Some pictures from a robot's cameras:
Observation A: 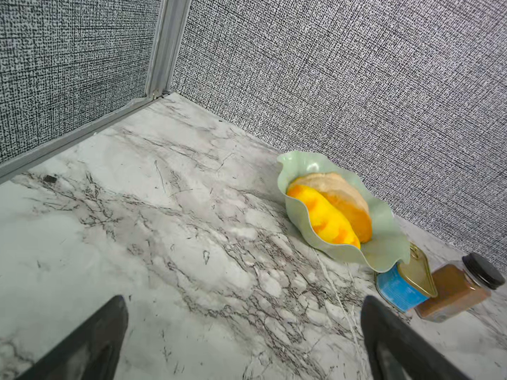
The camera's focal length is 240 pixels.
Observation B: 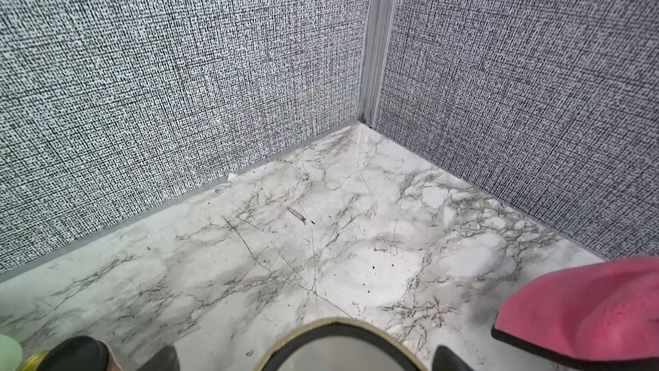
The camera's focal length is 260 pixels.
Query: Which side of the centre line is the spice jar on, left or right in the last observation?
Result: left
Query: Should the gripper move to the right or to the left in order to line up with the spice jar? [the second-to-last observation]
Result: right
